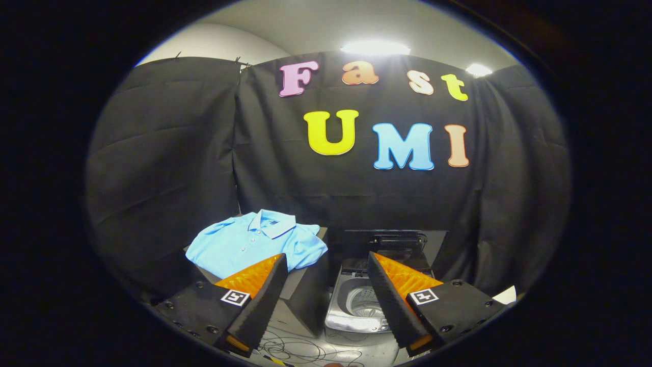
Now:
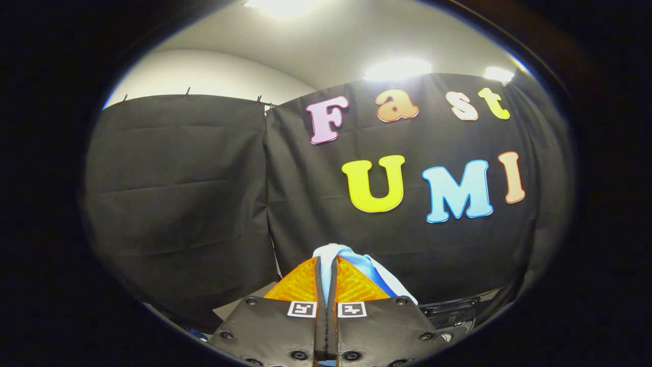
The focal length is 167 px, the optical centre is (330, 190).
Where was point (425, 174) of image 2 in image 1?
[375, 128]
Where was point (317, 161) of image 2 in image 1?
[282, 111]
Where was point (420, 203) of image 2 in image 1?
[369, 150]
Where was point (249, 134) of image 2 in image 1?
[223, 88]
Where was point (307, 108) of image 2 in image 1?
[281, 68]
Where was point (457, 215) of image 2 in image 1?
[401, 165]
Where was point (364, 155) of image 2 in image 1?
[324, 108]
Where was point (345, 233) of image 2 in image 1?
[302, 172]
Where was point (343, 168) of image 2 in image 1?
[305, 116]
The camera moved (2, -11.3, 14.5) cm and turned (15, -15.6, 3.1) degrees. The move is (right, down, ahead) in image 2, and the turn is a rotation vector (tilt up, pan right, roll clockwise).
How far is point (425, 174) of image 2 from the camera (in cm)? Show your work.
In image 1: (375, 128)
Lens distortion: too large to triangulate
Estimated depth ≈ 72.6 cm
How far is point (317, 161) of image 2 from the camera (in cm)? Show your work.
In image 1: (282, 111)
Lens distortion: too large to triangulate
Estimated depth ≈ 94.4 cm
